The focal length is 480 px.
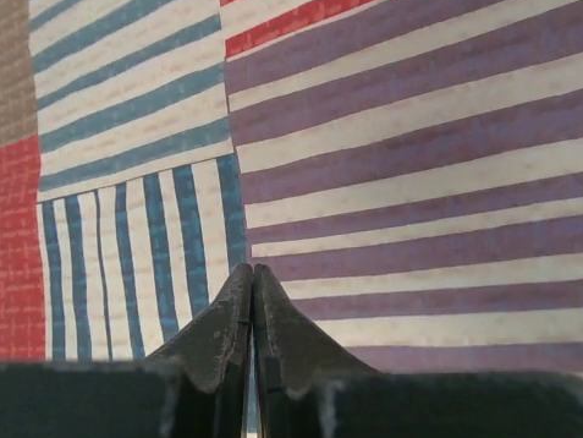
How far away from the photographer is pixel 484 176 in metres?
0.169

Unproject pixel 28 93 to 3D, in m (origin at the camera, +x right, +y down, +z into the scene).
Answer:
(-0.172, -0.082, 0.299)

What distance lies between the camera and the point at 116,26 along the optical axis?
0.258 m

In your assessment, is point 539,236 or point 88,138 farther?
point 88,138

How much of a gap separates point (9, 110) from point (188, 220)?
178 millimetres

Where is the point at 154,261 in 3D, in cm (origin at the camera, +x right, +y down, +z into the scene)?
(-7.1, 2.2, 24.5)

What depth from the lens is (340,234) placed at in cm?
19.6

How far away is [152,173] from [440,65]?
146 millimetres

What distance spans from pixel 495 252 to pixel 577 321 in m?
0.031

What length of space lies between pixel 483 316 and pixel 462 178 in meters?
0.048

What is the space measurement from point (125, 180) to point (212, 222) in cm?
6.3

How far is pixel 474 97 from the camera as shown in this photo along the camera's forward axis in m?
0.171

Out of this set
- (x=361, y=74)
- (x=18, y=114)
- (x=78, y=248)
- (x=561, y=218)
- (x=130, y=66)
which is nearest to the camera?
(x=561, y=218)

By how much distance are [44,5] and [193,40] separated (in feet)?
0.432

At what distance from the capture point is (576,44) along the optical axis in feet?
0.513

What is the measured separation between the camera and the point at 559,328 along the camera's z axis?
159 millimetres

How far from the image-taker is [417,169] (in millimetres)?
181

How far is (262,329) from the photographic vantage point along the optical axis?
0.094 m

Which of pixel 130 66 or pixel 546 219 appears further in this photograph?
pixel 130 66

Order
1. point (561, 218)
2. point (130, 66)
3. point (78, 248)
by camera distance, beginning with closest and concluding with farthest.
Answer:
point (561, 218) < point (130, 66) < point (78, 248)

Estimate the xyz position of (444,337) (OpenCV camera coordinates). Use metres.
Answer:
(0.055, 0.042, 0.176)

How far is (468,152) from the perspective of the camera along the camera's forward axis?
0.563 feet
